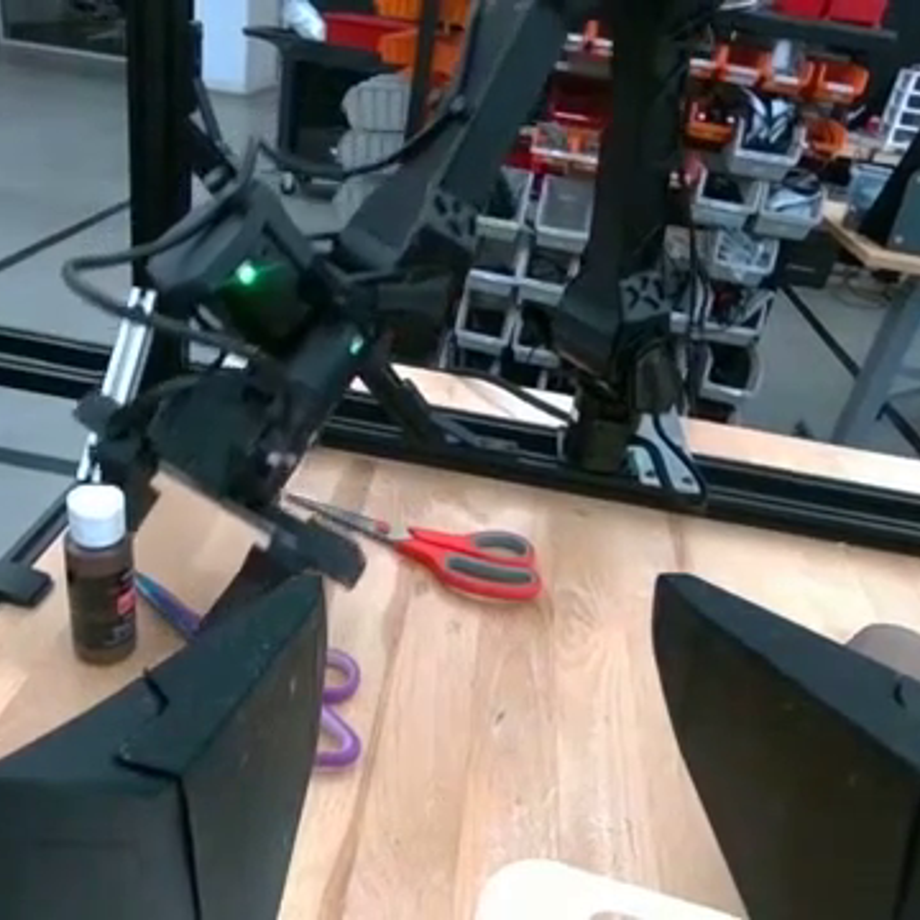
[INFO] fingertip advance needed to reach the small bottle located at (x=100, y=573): 27 cm
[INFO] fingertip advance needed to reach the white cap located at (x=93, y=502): 28 cm
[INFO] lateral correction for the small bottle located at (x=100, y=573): left
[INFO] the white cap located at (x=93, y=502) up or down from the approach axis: down
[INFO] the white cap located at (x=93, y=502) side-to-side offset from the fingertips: 17 cm to the left
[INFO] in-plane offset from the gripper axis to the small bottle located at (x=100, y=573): 17 cm to the left, 14 cm down
